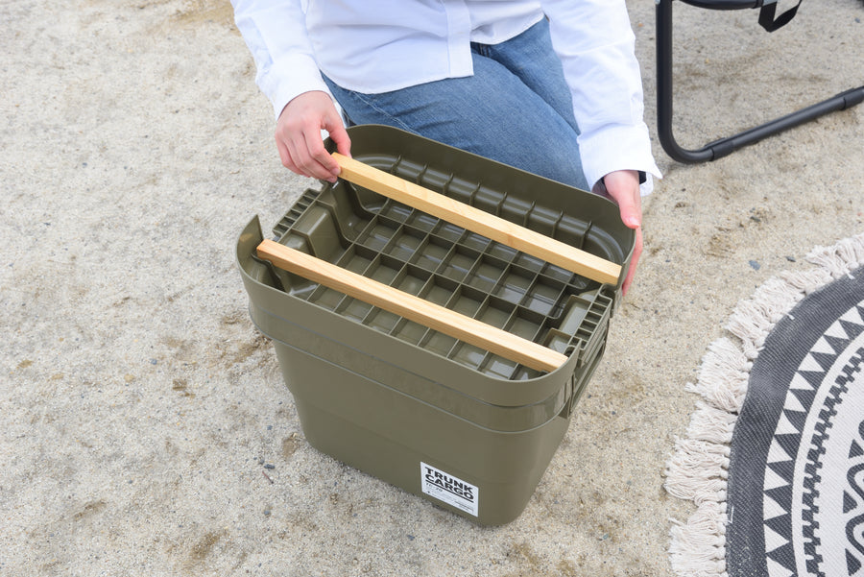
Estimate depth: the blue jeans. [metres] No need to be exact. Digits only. 1.5
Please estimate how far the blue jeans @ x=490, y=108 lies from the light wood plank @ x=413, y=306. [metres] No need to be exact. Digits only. 0.4
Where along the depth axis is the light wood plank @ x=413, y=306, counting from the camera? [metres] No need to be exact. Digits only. 1.2
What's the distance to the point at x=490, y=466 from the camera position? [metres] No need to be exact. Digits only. 1.3
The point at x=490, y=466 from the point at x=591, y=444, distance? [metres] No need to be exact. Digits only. 0.3
